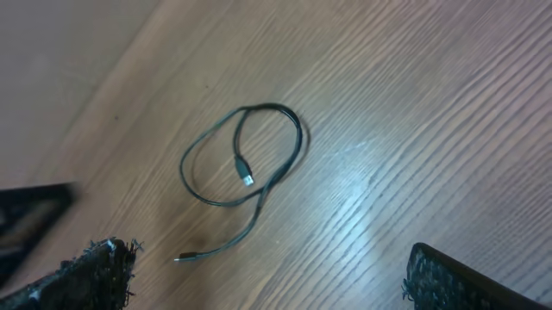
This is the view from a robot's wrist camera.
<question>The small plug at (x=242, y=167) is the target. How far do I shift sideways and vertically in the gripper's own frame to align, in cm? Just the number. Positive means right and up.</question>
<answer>[-4.6, -11.5]</answer>
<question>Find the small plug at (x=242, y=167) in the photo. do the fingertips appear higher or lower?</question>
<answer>lower</answer>
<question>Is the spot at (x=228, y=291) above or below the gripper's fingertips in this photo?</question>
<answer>below</answer>
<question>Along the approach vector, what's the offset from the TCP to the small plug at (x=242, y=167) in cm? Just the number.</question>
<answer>28.7</answer>
